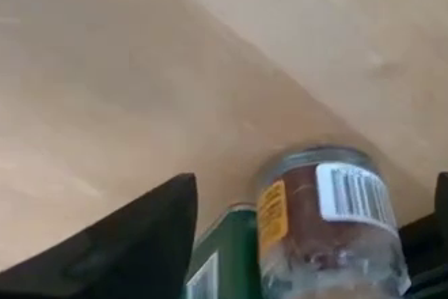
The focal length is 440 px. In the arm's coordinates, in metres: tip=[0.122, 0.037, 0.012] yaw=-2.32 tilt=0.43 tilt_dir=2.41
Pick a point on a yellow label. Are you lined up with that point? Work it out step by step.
Yellow label: at (273, 199)
Going straight down, the gripper lands at: (315, 120)
Error right in the picture: about -0.012 m
Error up in the picture: about -0.017 m
Picture right, in the arm's axes = (cos(yaw), sin(yaw)) = (cos(-2.32), sin(-2.32)) = (-0.681, -0.732)
Picture up, in the arm's axes = (-sin(yaw), cos(yaw)) = (0.732, -0.681)
Move = error right * picture right + error up * picture up = -0.012 * (-0.681, -0.732) + (-0.017) * (0.732, -0.681) = (-0.004, 0.020) m
Goal = tip + move = (0.122, 0.037) + (-0.004, 0.020) = (0.118, 0.057) m
Length of the move = sqrt((-0.004)^2 + 0.020^2) = 0.02040 m
Lined up (within 0.02 m)? 0.02040 >= 0.02, so no
